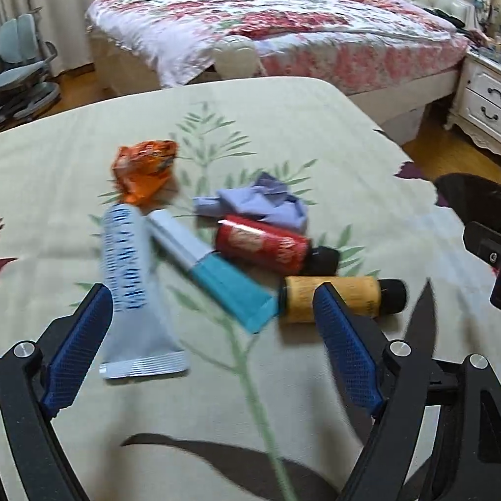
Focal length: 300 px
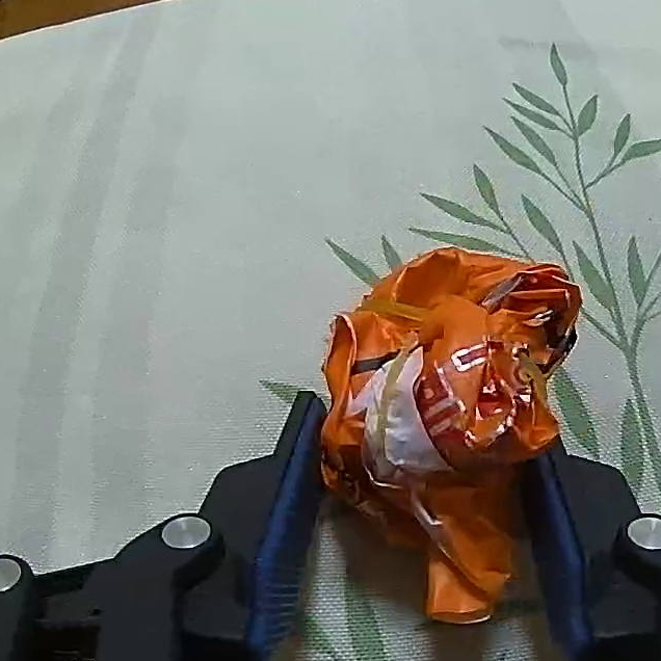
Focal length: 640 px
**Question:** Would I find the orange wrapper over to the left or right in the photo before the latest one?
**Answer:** left

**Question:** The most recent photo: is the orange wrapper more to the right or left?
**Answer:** right

